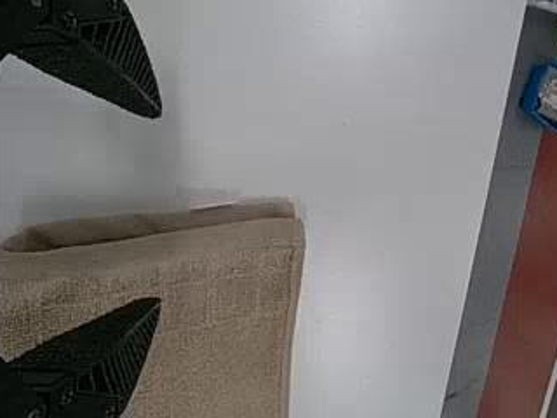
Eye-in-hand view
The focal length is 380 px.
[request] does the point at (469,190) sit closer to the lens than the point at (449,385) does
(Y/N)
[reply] Y
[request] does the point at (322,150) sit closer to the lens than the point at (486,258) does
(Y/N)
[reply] Y
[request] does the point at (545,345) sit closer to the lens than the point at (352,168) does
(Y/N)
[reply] N
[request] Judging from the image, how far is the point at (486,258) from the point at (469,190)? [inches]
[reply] ~66.3 inches
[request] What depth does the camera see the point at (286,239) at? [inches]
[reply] Depth: 10.1 inches.
